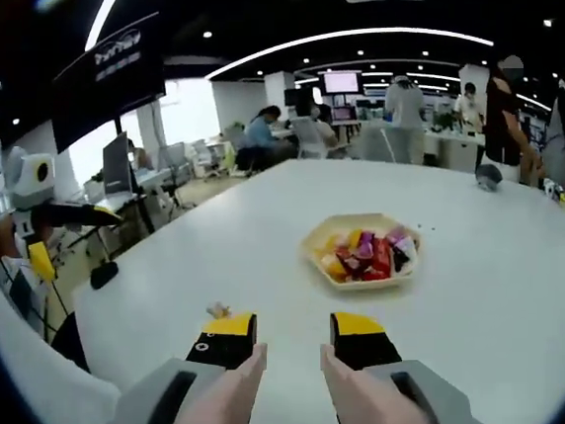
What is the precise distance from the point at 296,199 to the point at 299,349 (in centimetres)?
46.9

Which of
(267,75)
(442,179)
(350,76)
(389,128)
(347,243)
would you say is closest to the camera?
(347,243)

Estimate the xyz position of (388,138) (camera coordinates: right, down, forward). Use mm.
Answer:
(764, -539, 1315)

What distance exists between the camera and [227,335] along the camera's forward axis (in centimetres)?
7.4

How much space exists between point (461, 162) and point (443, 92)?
4503mm

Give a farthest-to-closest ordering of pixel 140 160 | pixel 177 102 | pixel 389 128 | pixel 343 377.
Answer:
pixel 177 102
pixel 140 160
pixel 389 128
pixel 343 377

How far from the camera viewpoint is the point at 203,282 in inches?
13.63

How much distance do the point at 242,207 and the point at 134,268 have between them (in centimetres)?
36.7

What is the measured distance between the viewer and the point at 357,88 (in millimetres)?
2334

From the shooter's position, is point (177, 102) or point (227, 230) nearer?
point (227, 230)

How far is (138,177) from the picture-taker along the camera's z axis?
6.334ft

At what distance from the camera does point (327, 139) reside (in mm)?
1837

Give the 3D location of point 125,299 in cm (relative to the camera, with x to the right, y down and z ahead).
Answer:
(-32.1, 17.4, 30.8)

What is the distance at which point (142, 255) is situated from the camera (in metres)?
0.46

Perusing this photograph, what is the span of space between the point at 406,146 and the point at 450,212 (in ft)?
3.74

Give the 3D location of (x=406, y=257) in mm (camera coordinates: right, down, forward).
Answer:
(190, 70, 277)

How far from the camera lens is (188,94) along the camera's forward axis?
439.0cm

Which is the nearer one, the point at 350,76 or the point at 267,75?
the point at 350,76

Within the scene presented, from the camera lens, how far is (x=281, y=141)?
249.4cm

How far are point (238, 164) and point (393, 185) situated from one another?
6.958 feet

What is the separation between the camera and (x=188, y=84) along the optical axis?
14.100 feet

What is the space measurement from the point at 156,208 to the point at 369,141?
255.1 centimetres
